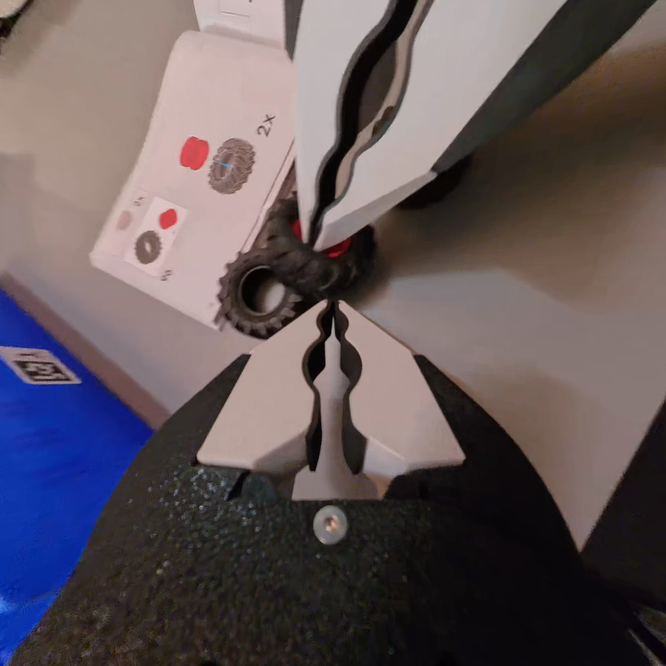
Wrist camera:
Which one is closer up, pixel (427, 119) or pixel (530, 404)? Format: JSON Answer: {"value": "pixel (427, 119)"}
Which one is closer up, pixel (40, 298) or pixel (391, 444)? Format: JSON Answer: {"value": "pixel (391, 444)"}
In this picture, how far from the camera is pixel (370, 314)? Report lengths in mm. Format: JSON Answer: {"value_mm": 170}
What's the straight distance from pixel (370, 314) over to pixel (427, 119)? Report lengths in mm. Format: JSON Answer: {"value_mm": 103}
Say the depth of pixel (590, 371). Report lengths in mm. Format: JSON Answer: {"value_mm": 143}
